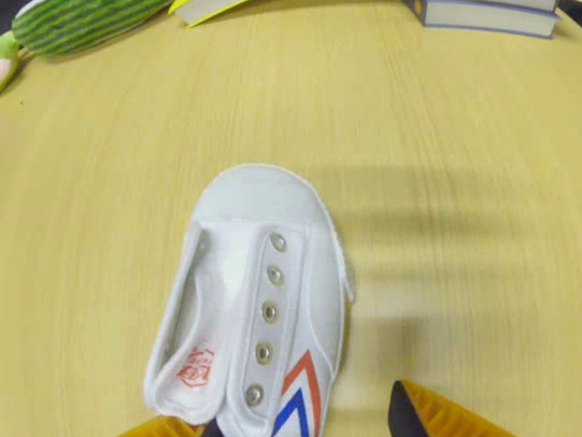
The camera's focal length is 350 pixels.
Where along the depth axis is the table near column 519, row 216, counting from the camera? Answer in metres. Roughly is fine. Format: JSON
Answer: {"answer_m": 0.18}
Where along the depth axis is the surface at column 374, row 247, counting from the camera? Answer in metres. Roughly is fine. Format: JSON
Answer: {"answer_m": 0.19}
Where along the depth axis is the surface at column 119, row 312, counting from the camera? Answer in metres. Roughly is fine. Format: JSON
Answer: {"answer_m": 0.21}
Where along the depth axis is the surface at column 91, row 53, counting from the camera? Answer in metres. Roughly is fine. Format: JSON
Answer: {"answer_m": 0.37}
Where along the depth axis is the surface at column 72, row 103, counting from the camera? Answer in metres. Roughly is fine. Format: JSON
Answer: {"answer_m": 0.32}
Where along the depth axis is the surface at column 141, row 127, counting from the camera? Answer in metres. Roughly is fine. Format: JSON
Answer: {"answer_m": 0.27}
